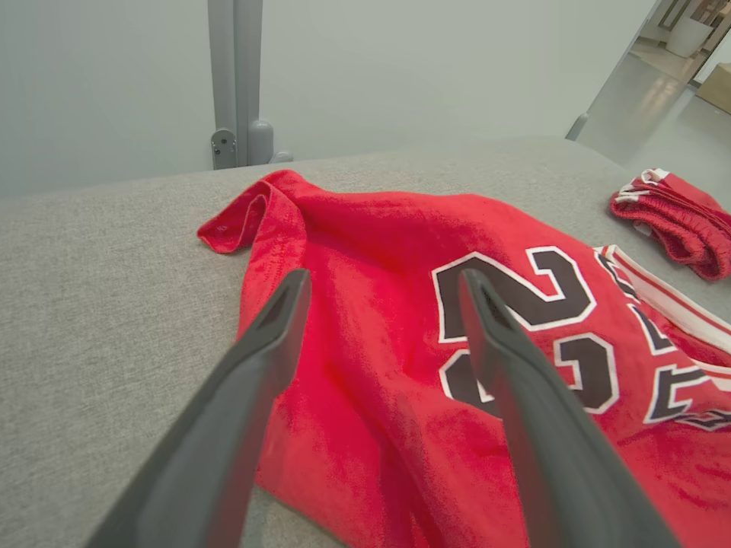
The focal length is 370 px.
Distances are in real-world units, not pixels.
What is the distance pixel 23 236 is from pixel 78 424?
116 millimetres

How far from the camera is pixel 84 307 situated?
17.6cm

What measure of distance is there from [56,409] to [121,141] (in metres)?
0.473

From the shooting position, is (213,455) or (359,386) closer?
(213,455)

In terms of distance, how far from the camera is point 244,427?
0.226ft

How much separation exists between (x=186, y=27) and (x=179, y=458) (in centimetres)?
53.8

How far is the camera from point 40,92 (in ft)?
1.380

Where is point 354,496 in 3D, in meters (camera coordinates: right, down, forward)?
(-0.004, 0.086, 0.145)

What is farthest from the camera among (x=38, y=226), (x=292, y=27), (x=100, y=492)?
(x=292, y=27)

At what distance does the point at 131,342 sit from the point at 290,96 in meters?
0.523

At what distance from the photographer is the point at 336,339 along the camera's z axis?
0.579 ft

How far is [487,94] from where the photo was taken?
780mm

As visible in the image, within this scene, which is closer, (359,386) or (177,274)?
(359,386)

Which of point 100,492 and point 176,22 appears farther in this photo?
point 176,22

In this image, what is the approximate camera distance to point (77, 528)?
0.402 feet

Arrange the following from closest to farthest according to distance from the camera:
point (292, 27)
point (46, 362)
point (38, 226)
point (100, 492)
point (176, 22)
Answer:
point (100, 492)
point (46, 362)
point (38, 226)
point (176, 22)
point (292, 27)

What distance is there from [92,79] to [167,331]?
439mm

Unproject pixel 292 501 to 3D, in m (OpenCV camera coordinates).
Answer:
(-0.027, 0.085, 0.141)

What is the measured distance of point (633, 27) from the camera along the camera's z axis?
817 mm

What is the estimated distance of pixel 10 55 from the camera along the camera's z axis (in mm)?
379

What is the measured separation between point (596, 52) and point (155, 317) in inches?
41.93

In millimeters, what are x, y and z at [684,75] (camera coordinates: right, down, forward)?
(2832, -1763, 3085)

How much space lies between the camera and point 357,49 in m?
0.573
